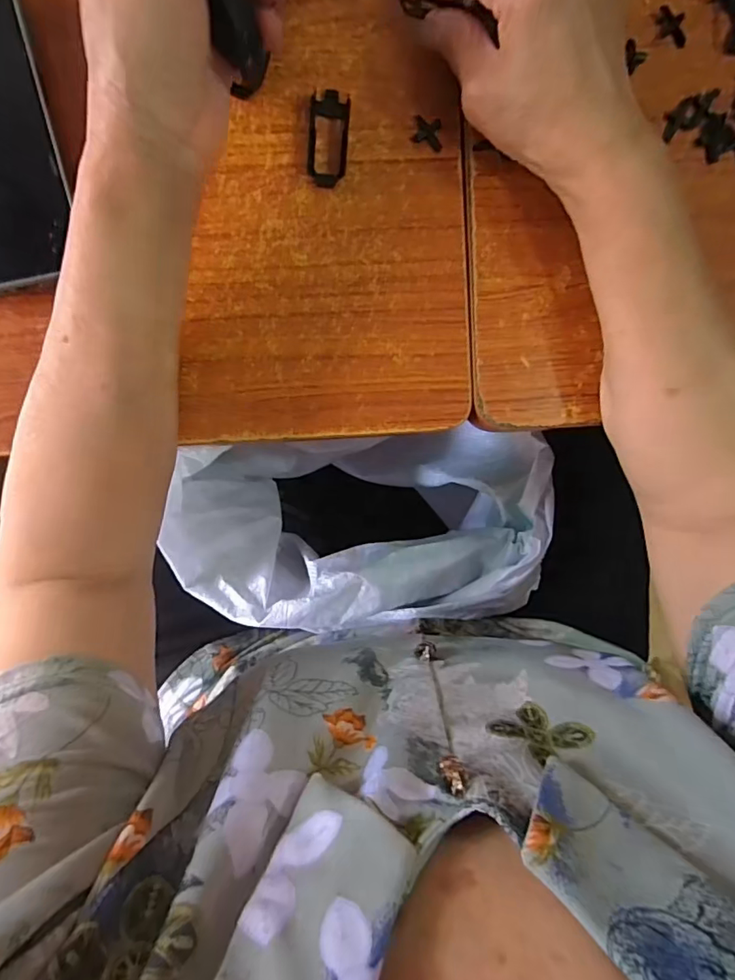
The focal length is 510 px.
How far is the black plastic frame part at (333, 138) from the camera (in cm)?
29.4
